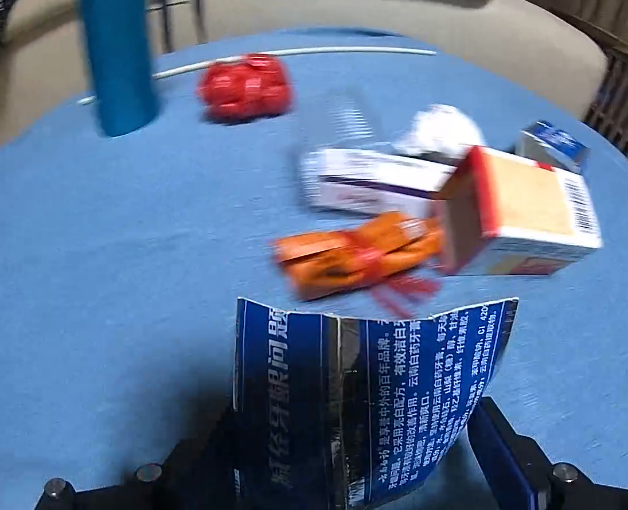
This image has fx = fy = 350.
Prompt: Range to the blue counter near (67, 289) in centimeters? Format: JSON
Response: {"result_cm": 15.6}

Prompt: How far into the scene is the point at (205, 276), counting from the camera in centimeters? Format: JSON
Response: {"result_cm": 16.6}

Prompt: Determine the distance from the blue counter near (67, 289) to the blue toothpaste box near (354, 409). Use centimeters. Format: JSON
Response: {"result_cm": 16.3}

Prompt: I'd like to know the distance between the point at (405, 273) and the point at (260, 204). Use centimeters. Format: JSON
Response: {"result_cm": 9.2}

